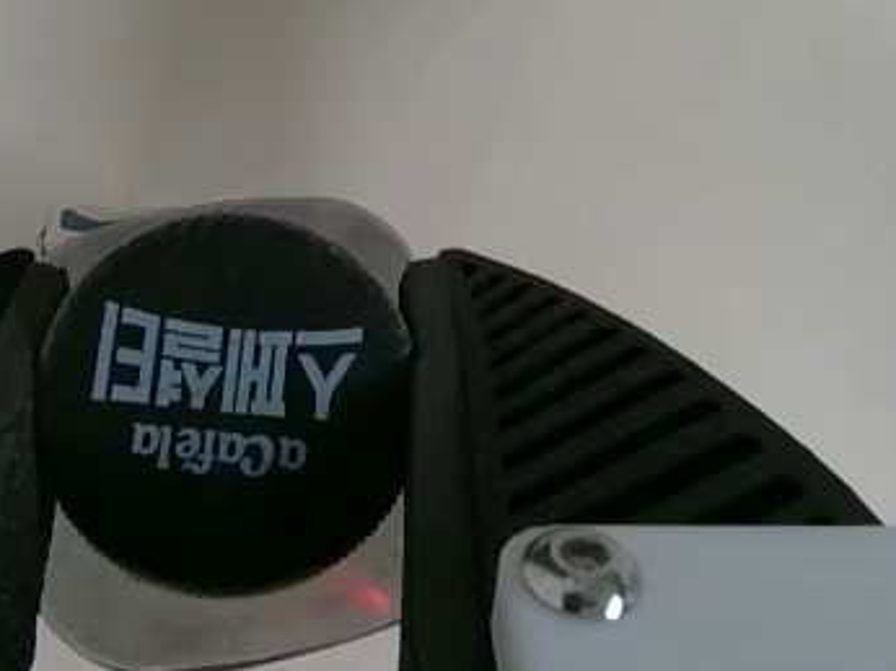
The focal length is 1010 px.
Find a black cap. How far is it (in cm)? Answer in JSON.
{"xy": [221, 400], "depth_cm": 10.3}
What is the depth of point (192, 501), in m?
0.102
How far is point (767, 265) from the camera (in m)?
0.296
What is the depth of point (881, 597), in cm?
6.7
